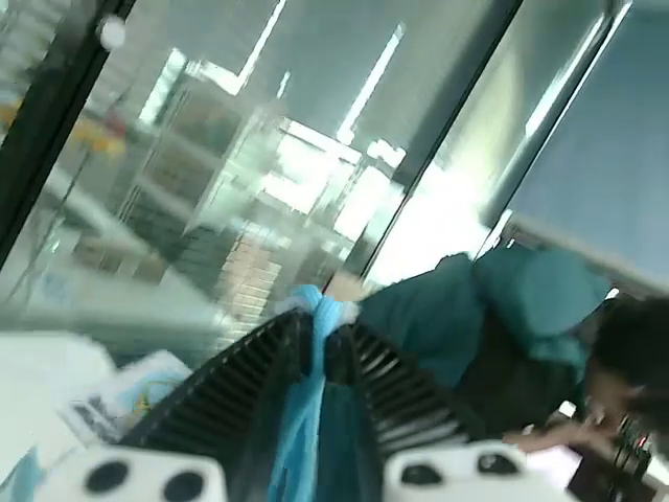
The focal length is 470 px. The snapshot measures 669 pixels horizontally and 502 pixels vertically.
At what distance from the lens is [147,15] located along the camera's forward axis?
2.237ft

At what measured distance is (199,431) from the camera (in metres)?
0.087

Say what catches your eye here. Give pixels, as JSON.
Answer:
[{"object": "blue pouch fabric", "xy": [305, 409]}]

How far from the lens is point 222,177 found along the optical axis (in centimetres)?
93.0

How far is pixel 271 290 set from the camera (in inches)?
47.19

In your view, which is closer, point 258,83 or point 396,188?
point 258,83

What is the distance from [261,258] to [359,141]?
0.372 meters

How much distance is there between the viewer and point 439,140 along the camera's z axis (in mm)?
1409

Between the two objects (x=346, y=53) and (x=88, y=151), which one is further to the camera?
(x=346, y=53)

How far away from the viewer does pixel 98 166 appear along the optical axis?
744 mm

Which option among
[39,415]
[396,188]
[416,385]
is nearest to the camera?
[416,385]

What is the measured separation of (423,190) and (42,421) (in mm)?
1158

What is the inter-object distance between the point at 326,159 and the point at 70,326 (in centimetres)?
63.0

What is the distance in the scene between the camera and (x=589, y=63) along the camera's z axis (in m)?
1.848

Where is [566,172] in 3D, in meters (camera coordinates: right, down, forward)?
(0.876, -0.315, 1.880)

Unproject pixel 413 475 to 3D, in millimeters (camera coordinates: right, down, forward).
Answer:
(11, 35, 74)

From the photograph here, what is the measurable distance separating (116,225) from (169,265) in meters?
0.147

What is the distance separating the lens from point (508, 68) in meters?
1.464
